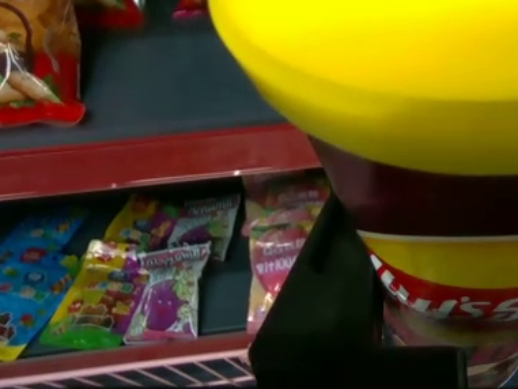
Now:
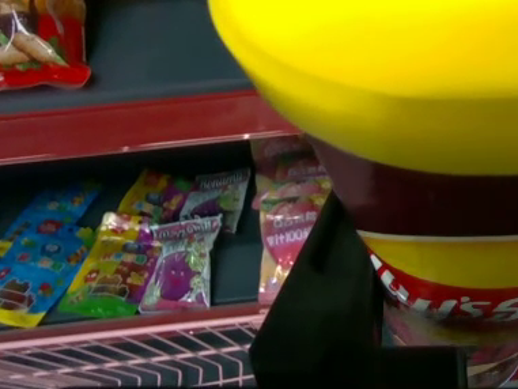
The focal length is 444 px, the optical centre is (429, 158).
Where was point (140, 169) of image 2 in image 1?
[128, 195]
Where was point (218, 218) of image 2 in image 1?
[207, 245]
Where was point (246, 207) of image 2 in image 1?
[236, 234]
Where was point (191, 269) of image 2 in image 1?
[178, 299]
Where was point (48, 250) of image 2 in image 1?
[31, 280]
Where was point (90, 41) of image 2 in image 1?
[84, 78]
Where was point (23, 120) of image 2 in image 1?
[15, 157]
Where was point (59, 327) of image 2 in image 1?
[39, 360]
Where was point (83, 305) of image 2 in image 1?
[66, 336]
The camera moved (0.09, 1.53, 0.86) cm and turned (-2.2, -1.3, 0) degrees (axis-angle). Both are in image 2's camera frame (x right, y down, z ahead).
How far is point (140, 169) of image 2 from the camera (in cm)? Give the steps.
In image 1: (128, 195)
Lens distortion: small
Without the rotation = (128, 195) rotated by (2.2, 1.3, 0) degrees = (143, 177)
Shift in y = 177 − 169 = 8 px, too small to triangulate
Depth ≈ 81.7 cm
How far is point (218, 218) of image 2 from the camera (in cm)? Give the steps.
In image 1: (207, 245)
Lens distortion: small
Without the rotation = (207, 245) rotated by (2.2, 1.3, 0) degrees = (221, 227)
Shift in y = 227 − 218 = 9 px, too small to triangulate
Depth ≈ 71.5 cm
